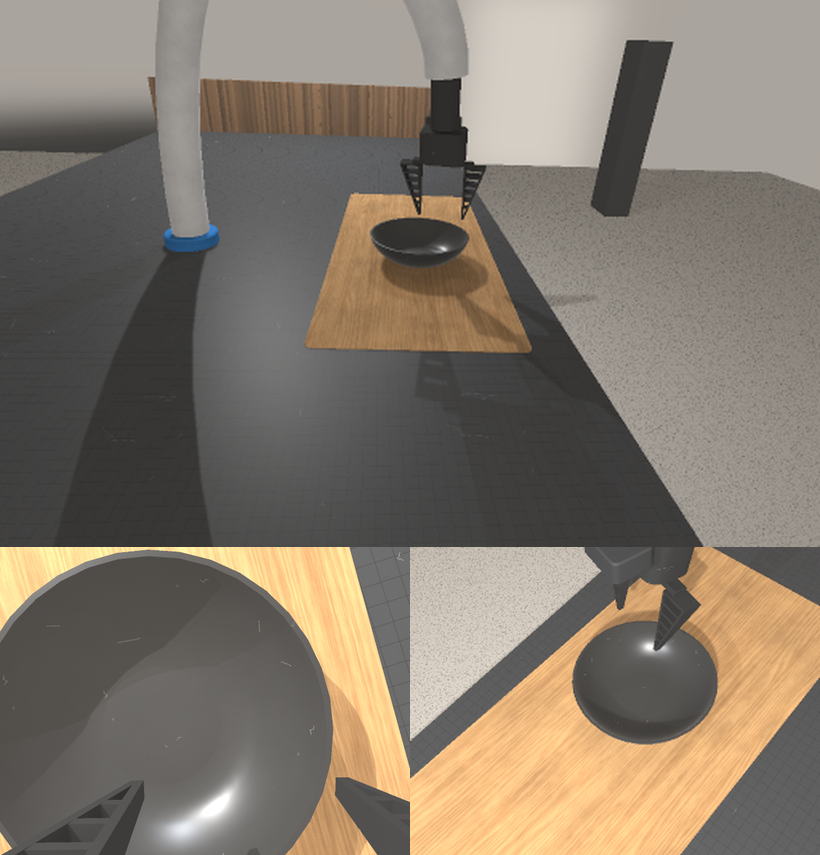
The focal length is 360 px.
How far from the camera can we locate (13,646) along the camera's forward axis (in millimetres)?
173

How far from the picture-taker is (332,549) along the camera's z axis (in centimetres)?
21.1

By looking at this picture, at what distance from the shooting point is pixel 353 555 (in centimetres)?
21.2

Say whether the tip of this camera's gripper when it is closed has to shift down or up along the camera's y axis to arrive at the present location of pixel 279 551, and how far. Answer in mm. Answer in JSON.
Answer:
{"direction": "up", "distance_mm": 118}

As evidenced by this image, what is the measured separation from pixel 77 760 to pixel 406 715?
194 millimetres

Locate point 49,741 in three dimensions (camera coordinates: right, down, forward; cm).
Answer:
(-8.5, 2.2, 19.7)

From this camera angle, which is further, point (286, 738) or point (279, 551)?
point (279, 551)

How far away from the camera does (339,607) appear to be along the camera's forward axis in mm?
211

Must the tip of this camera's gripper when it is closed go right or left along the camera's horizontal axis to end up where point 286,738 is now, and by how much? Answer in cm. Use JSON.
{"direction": "right", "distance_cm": 3.1}

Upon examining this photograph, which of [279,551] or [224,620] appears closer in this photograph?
[224,620]

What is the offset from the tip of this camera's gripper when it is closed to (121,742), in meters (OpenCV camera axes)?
(-0.061, -0.006, 0.084)

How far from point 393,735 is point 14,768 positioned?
0.211 metres

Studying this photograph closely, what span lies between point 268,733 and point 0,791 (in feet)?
0.453

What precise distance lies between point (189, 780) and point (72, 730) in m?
0.073

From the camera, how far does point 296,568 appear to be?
0.692ft

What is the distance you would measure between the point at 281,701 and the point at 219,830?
78mm

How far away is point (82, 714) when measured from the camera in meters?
0.207

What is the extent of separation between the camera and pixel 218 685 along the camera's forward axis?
8.15 inches

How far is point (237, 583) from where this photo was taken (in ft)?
0.552

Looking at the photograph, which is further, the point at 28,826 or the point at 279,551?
the point at 279,551

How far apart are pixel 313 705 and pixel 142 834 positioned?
115mm

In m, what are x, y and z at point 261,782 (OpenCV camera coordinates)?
(0.031, 0.044, 0.195)

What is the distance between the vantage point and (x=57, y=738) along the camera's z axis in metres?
0.200

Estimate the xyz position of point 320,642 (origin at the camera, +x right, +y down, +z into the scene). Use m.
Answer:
(0.068, -0.034, 0.211)

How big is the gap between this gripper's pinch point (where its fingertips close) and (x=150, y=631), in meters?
0.112
